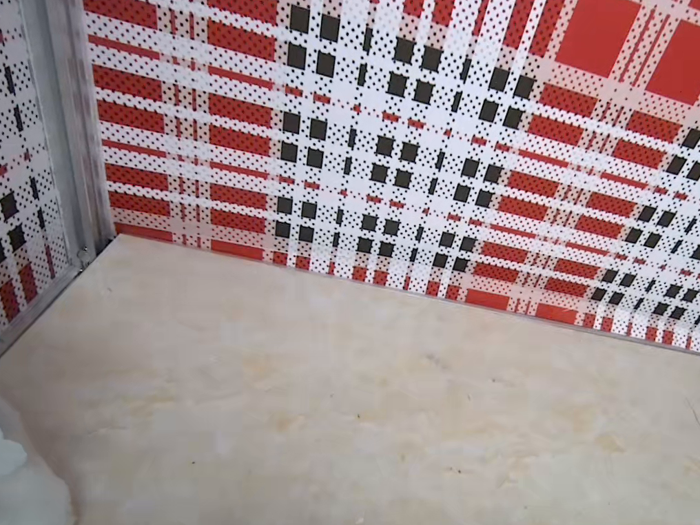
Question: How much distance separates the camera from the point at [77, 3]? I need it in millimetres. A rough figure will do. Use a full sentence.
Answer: From the lens, the point at [77, 3] is about 524 mm away.

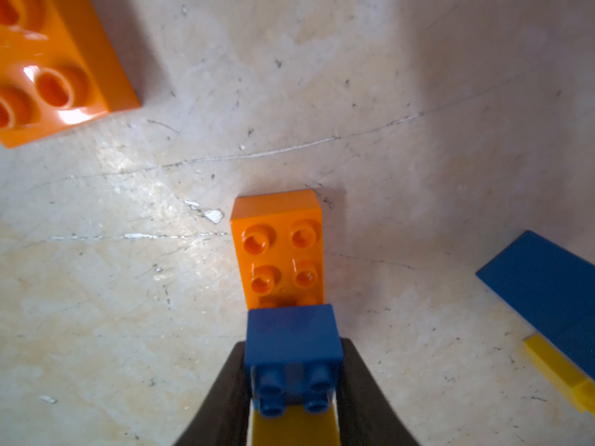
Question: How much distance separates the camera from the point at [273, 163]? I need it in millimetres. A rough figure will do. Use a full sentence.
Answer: From the lens, the point at [273, 163] is about 97 mm away.

